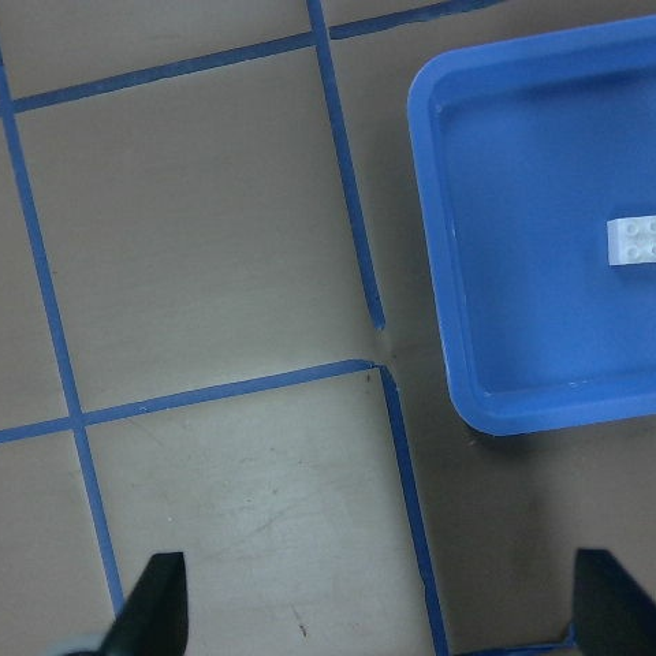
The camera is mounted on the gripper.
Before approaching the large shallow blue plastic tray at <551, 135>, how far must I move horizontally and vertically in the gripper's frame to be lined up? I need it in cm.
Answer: To line the gripper up with the large shallow blue plastic tray at <551, 135> in its own frame, it should move 14.3 centimeters right and 16.5 centimeters up.
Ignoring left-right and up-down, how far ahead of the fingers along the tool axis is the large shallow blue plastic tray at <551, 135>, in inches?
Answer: For the fingertips to be even with the large shallow blue plastic tray at <551, 135>, the arm must advance 12.3 inches.
